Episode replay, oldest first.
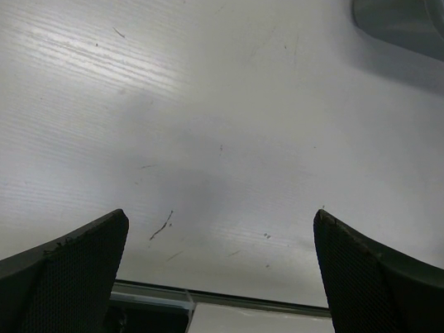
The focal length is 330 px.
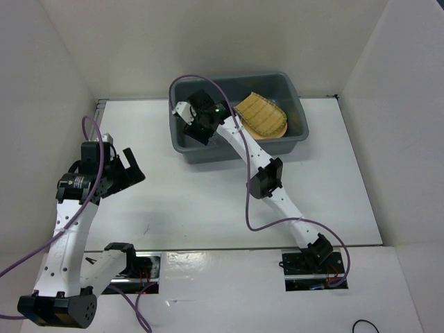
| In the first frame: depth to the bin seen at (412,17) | 27.4 centimetres |
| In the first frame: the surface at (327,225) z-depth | 12.3 centimetres |
